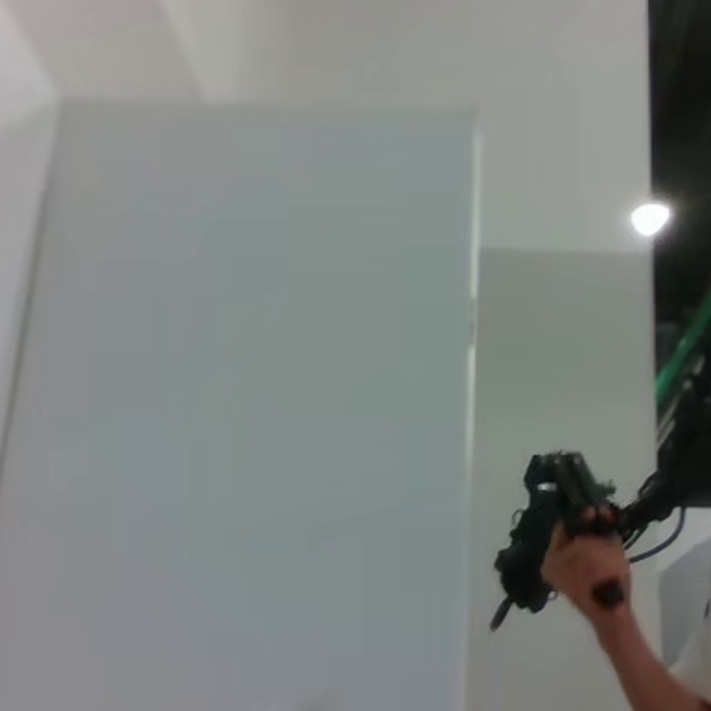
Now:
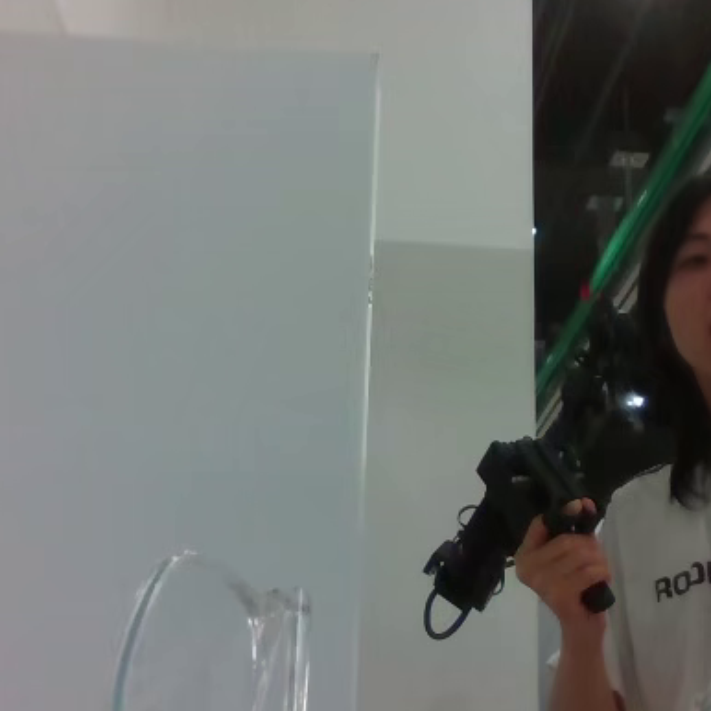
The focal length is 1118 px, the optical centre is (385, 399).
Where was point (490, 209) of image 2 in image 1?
[607, 211]
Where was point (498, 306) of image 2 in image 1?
[615, 309]
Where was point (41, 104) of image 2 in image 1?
[165, 167]
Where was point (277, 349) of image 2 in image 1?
[382, 389]
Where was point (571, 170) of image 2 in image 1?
[701, 151]
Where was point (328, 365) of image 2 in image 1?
[430, 403]
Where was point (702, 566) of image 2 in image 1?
out of view
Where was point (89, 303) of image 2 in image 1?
[211, 351]
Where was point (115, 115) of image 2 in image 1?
[231, 174]
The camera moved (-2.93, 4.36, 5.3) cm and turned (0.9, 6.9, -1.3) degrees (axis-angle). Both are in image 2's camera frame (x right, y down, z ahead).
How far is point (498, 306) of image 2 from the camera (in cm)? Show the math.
In image 1: (615, 309)
Lens distortion: small
Corrected for the turn = (615, 309) rotated by (-0.9, -6.9, 1.3) degrees = (479, 332)
Disparity in y = 332 - 306 = 26 px
Pixels from centre = 332 - 399 = -67 px
Depth = (focal length × move down - pixels from centre × move ahead) / disparity = (1118 × 4.36 - (-67) × 5.3) / 26 = (4874.48 - (-355.1)) / 26 = 5229.58 / 26 = 201.1 cm
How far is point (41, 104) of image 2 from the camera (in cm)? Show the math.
In image 1: (165, 167)
Lens distortion: small
Corrected for the turn = (165, 167) rotated by (-0.9, -6.9, 1.3) degrees = (27, 172)
Disparity in y = 172 - 104 = 68 px
Pixels from centre = 172 - 399 = -227 px
Depth = (focal length × move down - pixels from centre × move ahead) / disparity = (1118 × 4.36 - (-227) × 5.3) / 68 = (4874.48 - (-1203.1)) / 68 = 6077.58 / 68 = 89.4 cm
